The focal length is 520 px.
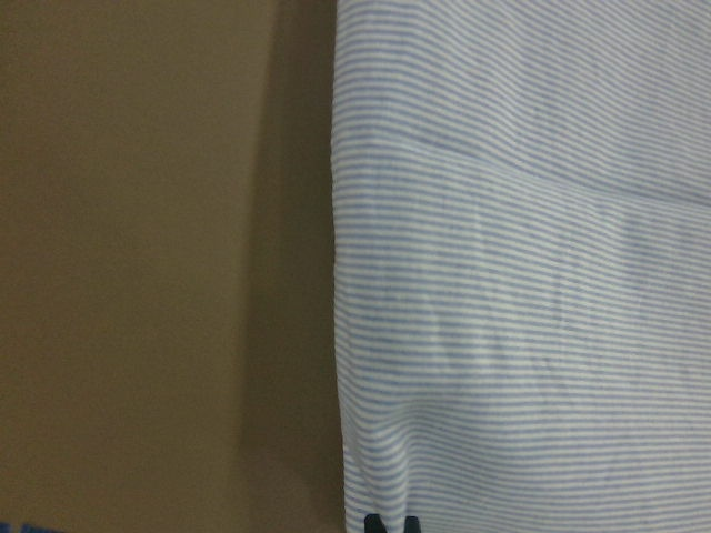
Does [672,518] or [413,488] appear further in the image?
[672,518]

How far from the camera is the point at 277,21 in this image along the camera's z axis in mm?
156

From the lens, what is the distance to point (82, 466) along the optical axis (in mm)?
144

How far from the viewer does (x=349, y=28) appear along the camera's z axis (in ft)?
0.461

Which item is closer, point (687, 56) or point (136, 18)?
point (136, 18)

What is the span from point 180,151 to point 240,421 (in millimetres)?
82

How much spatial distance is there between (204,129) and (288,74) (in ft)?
0.100

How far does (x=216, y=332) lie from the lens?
0.505ft

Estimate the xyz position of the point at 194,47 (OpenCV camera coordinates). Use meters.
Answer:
(-0.047, -0.064, 0.149)

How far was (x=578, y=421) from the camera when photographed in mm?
158

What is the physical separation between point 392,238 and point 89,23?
0.102 meters

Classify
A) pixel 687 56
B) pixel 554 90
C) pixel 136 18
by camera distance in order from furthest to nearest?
pixel 687 56
pixel 554 90
pixel 136 18

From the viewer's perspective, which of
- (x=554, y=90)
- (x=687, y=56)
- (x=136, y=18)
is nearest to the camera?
(x=136, y=18)

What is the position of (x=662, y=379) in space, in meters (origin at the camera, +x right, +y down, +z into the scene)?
(0.107, 0.038, 0.180)

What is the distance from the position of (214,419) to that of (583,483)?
0.376 feet

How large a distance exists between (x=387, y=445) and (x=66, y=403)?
0.089 metres

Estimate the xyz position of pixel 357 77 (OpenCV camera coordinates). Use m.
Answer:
(0.000, -0.051, 0.137)

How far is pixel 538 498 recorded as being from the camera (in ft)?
0.508

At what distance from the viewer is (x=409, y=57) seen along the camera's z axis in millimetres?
138

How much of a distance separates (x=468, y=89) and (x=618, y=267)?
8.3 cm

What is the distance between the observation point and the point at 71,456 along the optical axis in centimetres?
14.4

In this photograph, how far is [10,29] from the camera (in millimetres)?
136
